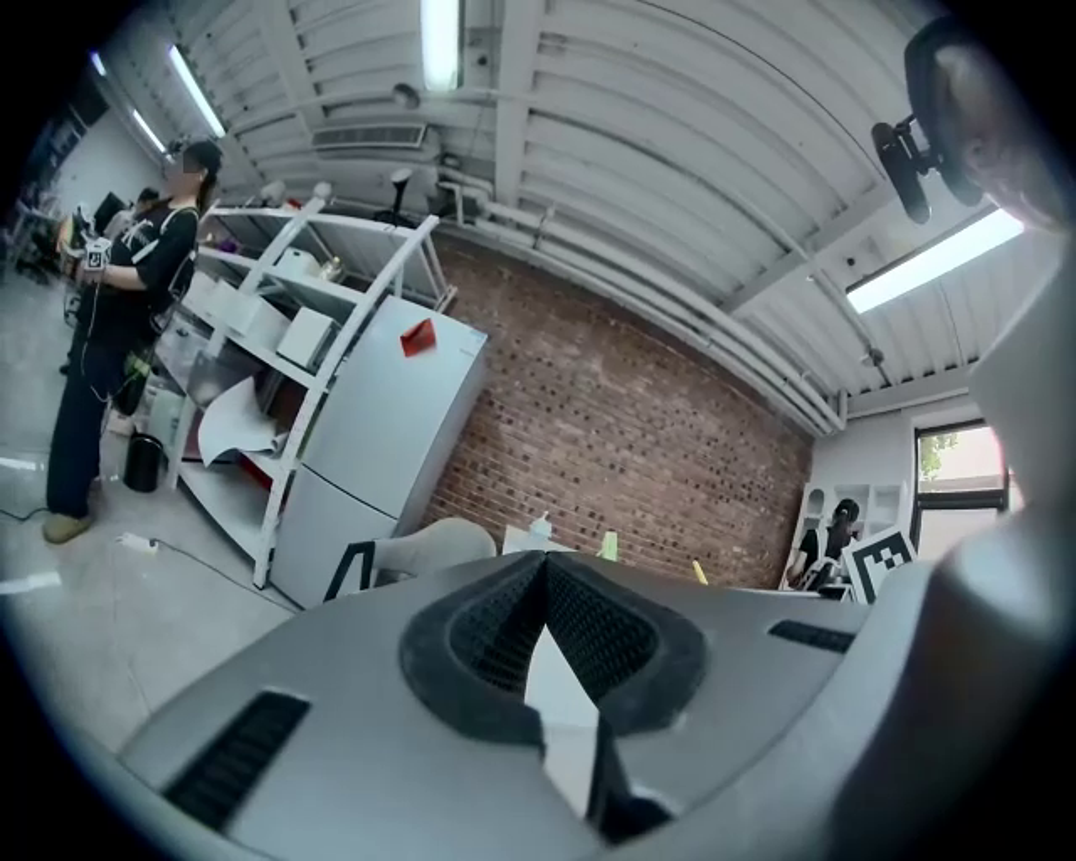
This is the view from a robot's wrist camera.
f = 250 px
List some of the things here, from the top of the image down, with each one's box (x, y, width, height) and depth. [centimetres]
1. white refrigerator: [269, 296, 219, 311], 92.7 cm
2. red paper: [400, 318, 37, 40], 98.9 cm
3. white bottle: [530, 511, 21, 30], 105.8 cm
4. beige chair: [324, 518, 172, 84], 89.0 cm
5. yellow object: [597, 531, 22, 31], 95.9 cm

